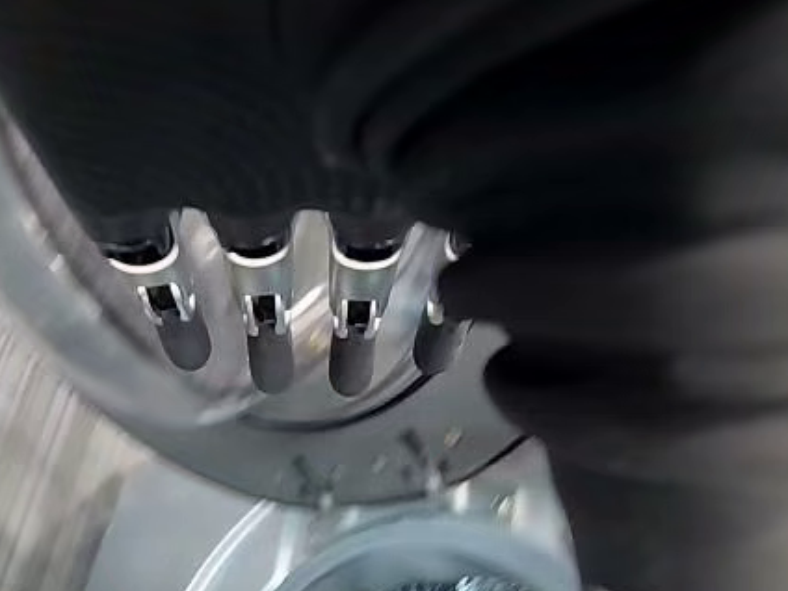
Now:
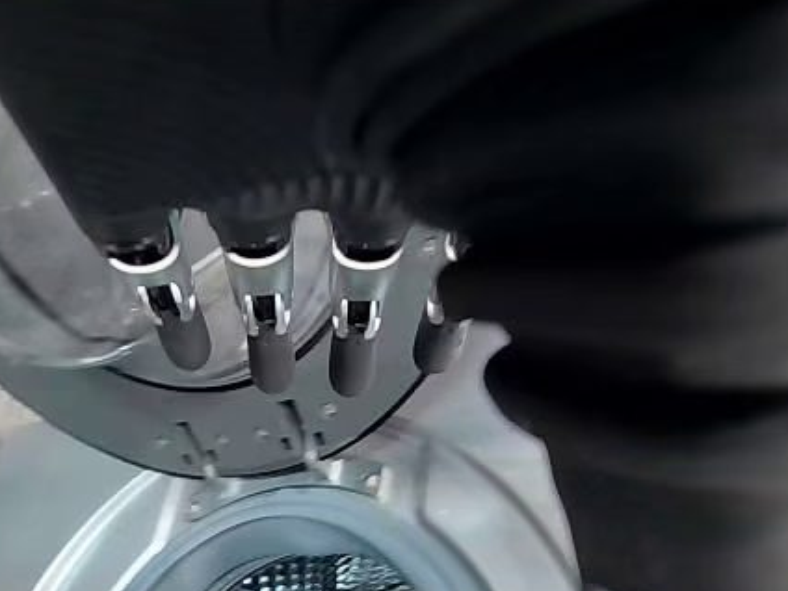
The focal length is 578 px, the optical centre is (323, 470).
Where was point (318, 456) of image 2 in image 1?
[443, 483]
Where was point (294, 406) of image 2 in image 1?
[413, 437]
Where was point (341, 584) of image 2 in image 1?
out of view
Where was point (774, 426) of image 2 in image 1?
on the gripper
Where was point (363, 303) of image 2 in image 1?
on the gripper
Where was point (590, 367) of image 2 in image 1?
on the gripper
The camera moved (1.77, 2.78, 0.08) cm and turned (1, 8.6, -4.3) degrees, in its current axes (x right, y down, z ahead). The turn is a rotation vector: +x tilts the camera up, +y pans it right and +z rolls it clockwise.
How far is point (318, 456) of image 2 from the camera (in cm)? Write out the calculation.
Match in image 1: (443, 483)
Lens distortion: small
Corrected for the turn = (443, 483) rotated by (-1, -8.6, 4.3) degrees = (353, 498)
Disparity in y = 498 - 456 = 42 px
Pixels from centre = 498 - 470 = 28 px
Depth = (focal length * move down - pixels from centre * move ahead) / disparity = (578 * 2.78 - 28 * 0.08) / 42 = (1606.84 - 2.24) / 42 = 1604.6 / 42 = 38.2 cm
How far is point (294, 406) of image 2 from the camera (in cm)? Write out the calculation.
Match in image 1: (413, 437)
Lens distortion: small
Corrected for the turn = (413, 437) rotated by (-1, -8.6, 4.3) degrees = (327, 451)
Disparity in y = 451 - 406 = 45 px
Pixels from centre = 451 - 470 = -19 px
Depth = (focal length * move down - pixels from centre * move ahead) / disparity = (578 * 2.78 - (-19) * 0.08) / 45 = (1606.84 - (-1.52)) / 45 = 1608.36 / 45 = 35.7 cm
